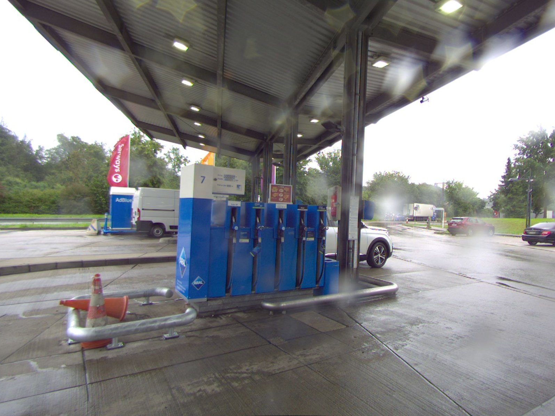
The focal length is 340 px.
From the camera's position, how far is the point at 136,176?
41.1m

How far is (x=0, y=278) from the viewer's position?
6.92 m

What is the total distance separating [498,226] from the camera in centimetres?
3745

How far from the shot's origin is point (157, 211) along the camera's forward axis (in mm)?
17445

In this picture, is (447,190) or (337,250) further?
(447,190)

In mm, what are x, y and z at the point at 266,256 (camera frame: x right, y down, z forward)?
(-164, 720, 5247)

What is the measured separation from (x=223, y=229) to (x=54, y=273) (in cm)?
477

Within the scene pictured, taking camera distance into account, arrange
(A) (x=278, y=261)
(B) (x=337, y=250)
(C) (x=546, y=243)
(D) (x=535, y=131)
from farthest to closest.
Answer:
(D) (x=535, y=131)
(C) (x=546, y=243)
(B) (x=337, y=250)
(A) (x=278, y=261)

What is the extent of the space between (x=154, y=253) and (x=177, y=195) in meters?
5.41

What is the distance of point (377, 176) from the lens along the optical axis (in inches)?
3002

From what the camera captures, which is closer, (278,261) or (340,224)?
(278,261)

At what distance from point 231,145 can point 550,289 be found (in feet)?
62.8

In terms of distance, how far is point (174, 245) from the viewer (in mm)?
5050

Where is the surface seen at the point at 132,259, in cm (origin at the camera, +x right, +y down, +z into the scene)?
(-377, 129, 908)

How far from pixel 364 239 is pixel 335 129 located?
3.73 m

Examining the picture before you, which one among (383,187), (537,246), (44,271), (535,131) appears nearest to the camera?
(44,271)

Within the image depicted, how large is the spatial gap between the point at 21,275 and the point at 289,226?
18.8ft

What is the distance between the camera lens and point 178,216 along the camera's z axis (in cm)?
506

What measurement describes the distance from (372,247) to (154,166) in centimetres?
3794

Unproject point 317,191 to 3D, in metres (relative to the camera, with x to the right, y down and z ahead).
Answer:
(6.99, -2.70, 59.11)

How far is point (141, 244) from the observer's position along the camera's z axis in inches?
541

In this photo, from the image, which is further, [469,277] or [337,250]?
[469,277]

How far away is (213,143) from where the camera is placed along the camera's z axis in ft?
73.0
